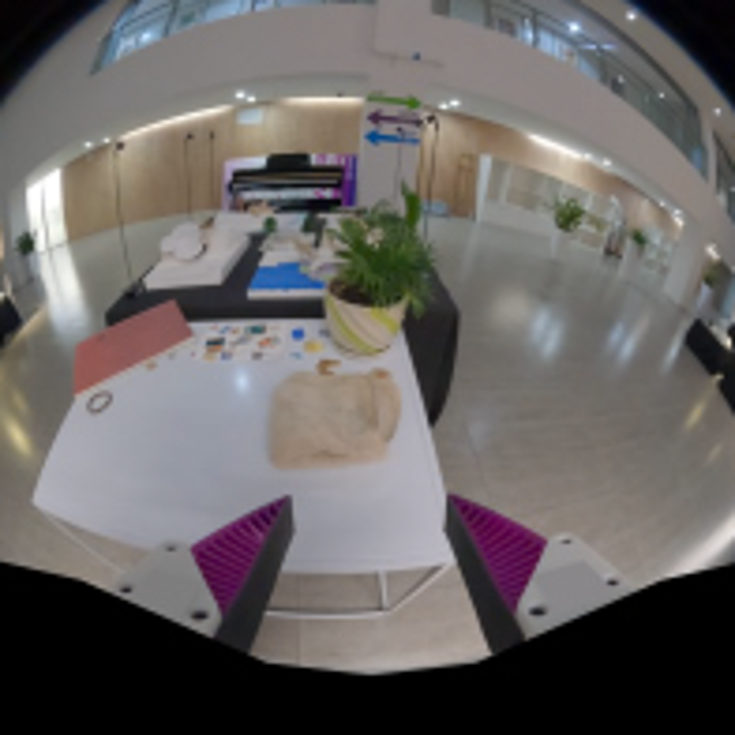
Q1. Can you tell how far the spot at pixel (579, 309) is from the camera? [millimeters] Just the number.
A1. 3088

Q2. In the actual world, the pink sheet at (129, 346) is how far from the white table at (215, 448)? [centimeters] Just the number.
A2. 44.7

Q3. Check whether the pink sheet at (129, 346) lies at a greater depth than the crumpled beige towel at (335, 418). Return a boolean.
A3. True

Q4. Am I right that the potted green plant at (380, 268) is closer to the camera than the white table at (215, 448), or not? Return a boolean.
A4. False

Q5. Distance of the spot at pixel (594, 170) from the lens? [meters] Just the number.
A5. 4.648

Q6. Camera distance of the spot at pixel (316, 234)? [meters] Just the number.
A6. 1.481

